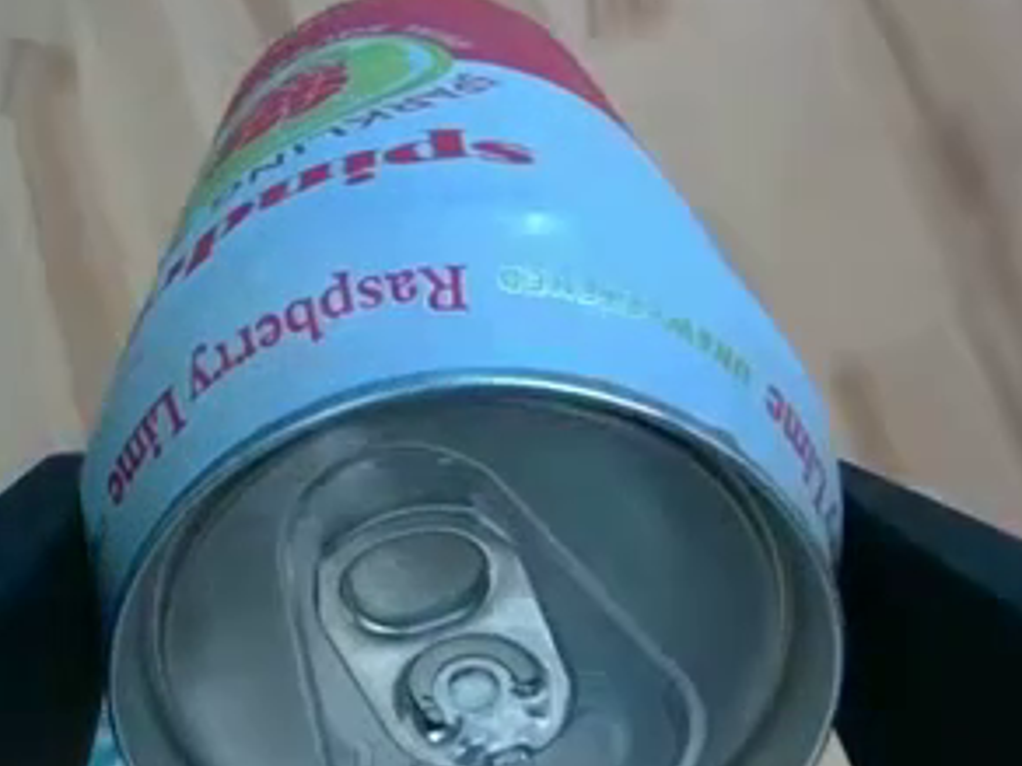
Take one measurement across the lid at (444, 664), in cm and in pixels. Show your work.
Physical size ≈ 5.8 cm
Opposite edges: (113, 664), (838, 664)
Size in pixels = 838 - 113 = 725 px
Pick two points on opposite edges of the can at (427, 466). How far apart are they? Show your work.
Physical size ≈ 6.0 cm
Opposite edges: (85, 466), (834, 466)
Size in pixels = 834 - 85 = 749 px
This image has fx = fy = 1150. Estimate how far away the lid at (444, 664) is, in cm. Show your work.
Depth = focal length · physical size / size in pixels = 1150 · 5.8 / 725 = 9.2 cm
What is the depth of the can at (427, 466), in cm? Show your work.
Depth = focal length · physical size / size in pixels = 1150 · 6.0 / 749 = 9.2 cm
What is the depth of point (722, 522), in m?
0.091
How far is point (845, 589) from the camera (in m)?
0.094
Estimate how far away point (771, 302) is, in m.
0.368
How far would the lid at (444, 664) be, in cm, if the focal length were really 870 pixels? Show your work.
Depth = focal length · physical size / size in pixels = 870 · 5.8 / 725 = 7.0 cm
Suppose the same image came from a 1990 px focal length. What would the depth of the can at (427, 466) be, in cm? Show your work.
Depth = focal length · physical size / size in pixels = 1990 · 6.0 / 749 = 15.9 cm
